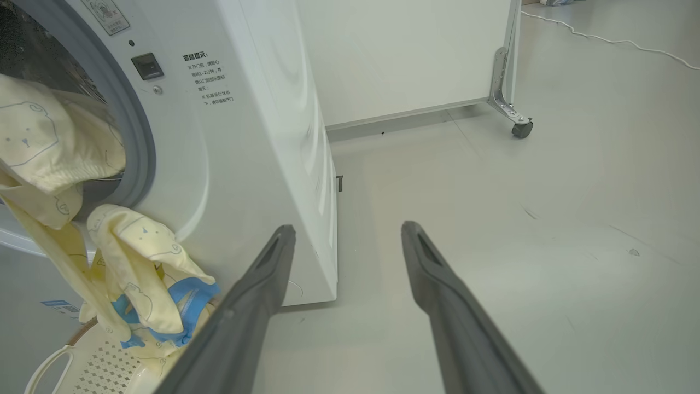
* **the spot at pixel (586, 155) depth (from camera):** 0.72 m
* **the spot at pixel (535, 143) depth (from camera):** 0.79 m
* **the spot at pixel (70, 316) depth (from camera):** 0.52 m
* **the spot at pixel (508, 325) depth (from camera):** 0.44 m
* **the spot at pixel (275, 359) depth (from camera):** 0.46 m
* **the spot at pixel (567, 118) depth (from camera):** 0.86 m
